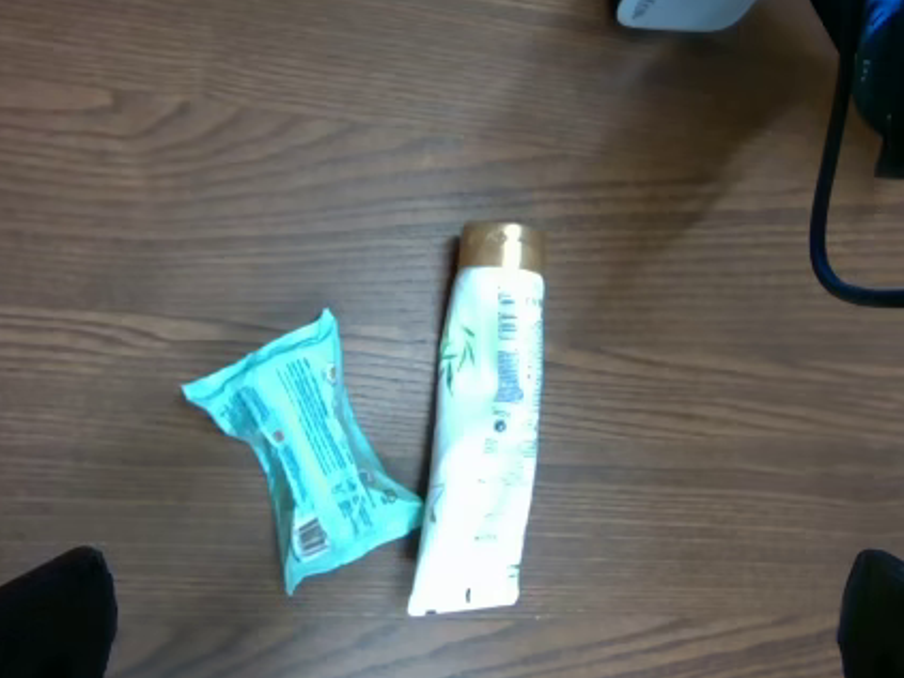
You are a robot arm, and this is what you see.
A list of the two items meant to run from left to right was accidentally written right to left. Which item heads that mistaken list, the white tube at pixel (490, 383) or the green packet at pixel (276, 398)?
The white tube.
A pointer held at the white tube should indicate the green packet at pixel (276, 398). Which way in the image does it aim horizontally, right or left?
Left.
